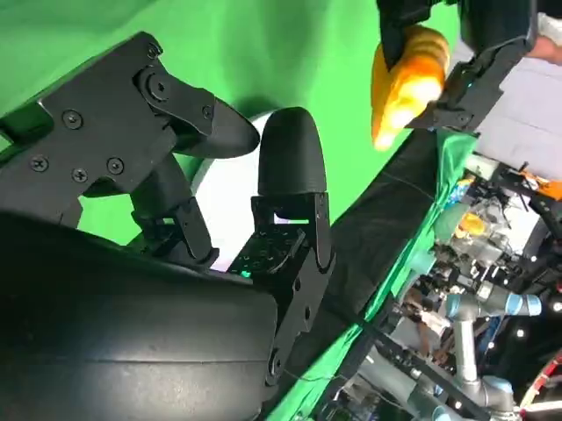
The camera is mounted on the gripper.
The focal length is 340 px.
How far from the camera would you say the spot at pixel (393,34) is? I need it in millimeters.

230 millimeters

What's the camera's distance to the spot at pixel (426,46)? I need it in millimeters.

226 millimeters

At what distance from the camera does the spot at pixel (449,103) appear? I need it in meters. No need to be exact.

0.23 meters

